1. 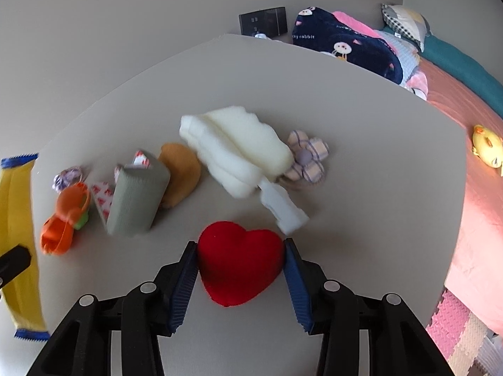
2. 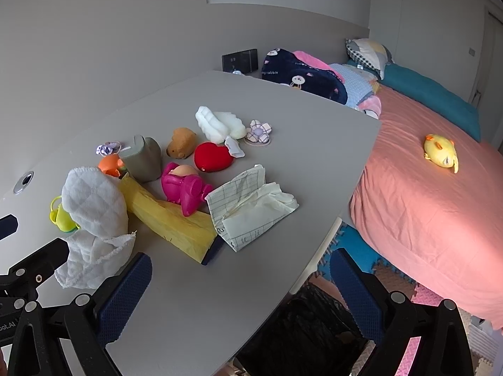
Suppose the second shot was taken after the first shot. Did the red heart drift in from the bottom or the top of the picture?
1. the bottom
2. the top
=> 1
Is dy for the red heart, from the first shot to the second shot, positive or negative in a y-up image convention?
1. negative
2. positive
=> 2
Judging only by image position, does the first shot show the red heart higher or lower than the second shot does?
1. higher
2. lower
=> 2
